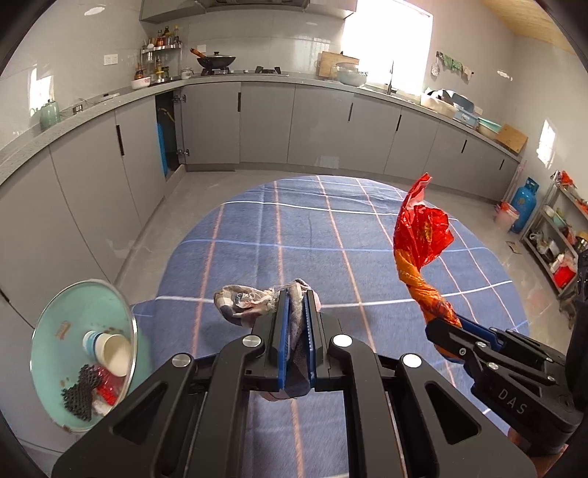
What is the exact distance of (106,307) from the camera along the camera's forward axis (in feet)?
0.823

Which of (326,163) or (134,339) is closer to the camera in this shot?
(134,339)

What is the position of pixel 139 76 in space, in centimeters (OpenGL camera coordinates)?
(-126.7, 135.6, -115.1)

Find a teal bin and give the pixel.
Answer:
[48, 353]

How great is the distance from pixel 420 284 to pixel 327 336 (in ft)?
0.344

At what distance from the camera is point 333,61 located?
1.501 m

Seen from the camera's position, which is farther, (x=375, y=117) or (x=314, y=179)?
(x=375, y=117)

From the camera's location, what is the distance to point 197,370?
6.6cm

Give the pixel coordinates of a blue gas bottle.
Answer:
[524, 202]

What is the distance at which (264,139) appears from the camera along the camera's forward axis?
1.580 metres

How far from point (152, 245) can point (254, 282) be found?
1.086m

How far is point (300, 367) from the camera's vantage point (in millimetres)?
97

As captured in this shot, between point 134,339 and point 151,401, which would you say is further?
point 134,339

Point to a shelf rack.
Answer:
(562,243)

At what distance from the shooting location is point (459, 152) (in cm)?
165.7

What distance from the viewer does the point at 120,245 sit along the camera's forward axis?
2.706 feet

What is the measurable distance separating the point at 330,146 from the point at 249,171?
67.8 cm

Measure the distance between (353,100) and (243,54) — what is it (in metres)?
1.077

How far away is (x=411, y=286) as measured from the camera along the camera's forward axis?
15.2 centimetres

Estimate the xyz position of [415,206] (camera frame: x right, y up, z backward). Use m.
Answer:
(0.098, 0.028, -0.164)

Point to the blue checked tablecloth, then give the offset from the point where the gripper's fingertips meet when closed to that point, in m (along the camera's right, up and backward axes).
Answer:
[331,235], offset (0.056, 0.044, -0.209)

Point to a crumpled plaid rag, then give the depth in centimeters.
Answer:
[246, 303], 12.6 centimeters

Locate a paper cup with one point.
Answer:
[110, 349]
